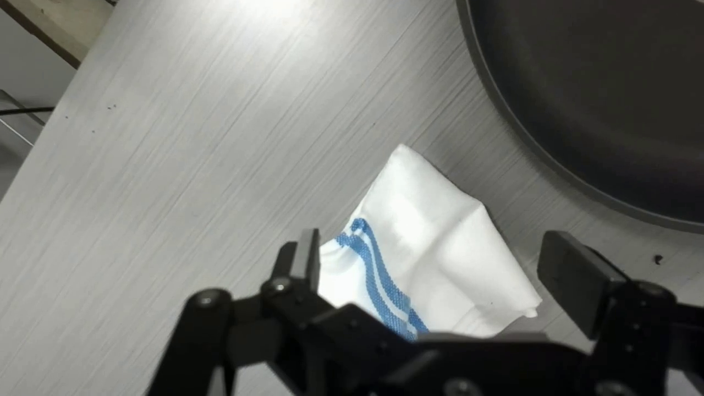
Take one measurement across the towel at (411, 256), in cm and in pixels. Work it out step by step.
Actual span ≈ 13.9 cm
Edge pixels: (353, 212), (506, 327)
Apparent span = √((506 − 353)² + (327 − 212)²) = 191 px
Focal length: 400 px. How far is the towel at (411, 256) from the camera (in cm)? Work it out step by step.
Depth = focal length × actual span ÷ apparent span = 400 × 13.9 ÷ 191 = 29.1 cm
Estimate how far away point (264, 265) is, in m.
0.312
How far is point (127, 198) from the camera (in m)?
0.309
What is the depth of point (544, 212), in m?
0.281
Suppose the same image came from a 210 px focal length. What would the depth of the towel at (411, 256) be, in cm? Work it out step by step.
Depth = focal length × actual span ÷ apparent span = 210 × 13.9 ÷ 191 = 15.3 cm
